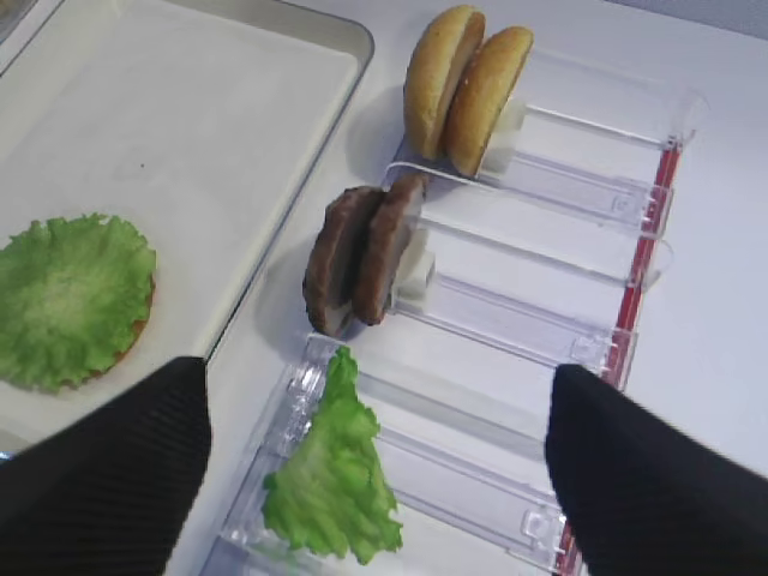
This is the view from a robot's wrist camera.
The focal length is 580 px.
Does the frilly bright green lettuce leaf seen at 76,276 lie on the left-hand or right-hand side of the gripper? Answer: left
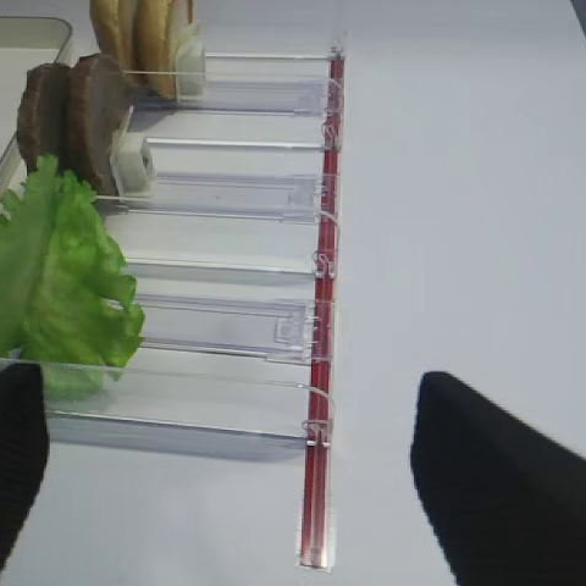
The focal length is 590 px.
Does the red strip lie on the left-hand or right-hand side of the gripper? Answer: right
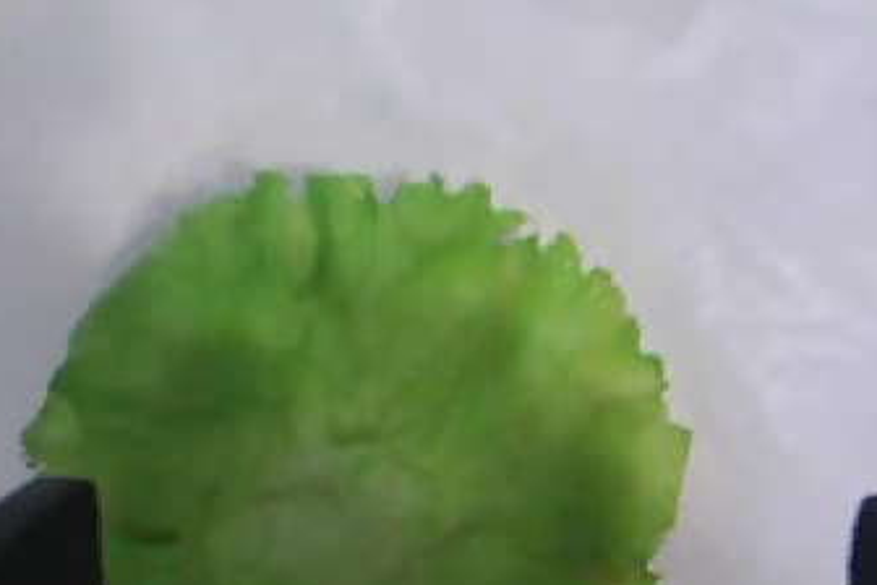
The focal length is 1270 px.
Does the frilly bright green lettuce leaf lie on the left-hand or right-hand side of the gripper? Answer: left
